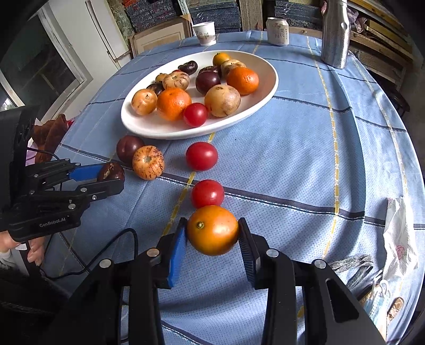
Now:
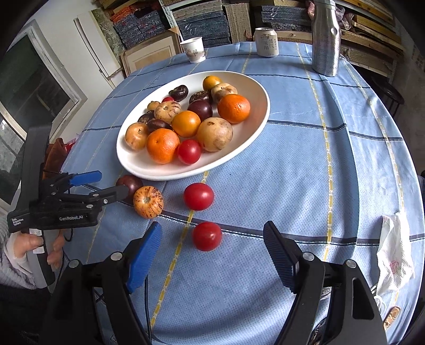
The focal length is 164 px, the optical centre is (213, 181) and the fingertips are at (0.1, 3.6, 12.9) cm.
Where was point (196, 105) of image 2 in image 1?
[204, 75]
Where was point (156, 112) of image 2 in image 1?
[165, 80]
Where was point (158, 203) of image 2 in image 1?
[159, 164]
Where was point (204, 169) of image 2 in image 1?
[210, 130]
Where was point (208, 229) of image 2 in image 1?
[209, 188]
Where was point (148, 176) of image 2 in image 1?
[151, 134]
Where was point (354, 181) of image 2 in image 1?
[360, 158]
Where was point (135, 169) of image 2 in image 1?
[138, 129]
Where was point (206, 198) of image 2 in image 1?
[210, 157]
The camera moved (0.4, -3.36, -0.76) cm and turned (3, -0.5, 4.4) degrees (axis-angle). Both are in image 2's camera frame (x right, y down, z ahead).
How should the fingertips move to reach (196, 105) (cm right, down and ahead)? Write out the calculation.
Match in image 1: (204, 75)
Lens distortion: too large to triangulate
Depth by eye: about 22.1 cm
Right of the camera: about -2.6 cm
Down from the camera: about -11.1 cm
From the fingertips = (right, down, depth) - fingertips = (-2.6, -11.1, 22.1) - (0.1, 3.6, 12.9) = (-2.7, -14.7, 9.2) cm
Would closing now pinch that exact spot? no
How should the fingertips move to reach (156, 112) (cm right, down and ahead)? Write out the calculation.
Match in image 1: (165, 80)
Lens distortion: too large to triangulate
Depth by eye: about 24.5 cm
Right of the camera: about -9.5 cm
Down from the camera: about -11.6 cm
From the fingertips = (right, down, depth) - fingertips = (-9.5, -11.6, 24.5) - (0.1, 3.6, 12.9) = (-9.6, -15.2, 11.6) cm
Would closing now pinch that exact spot? no
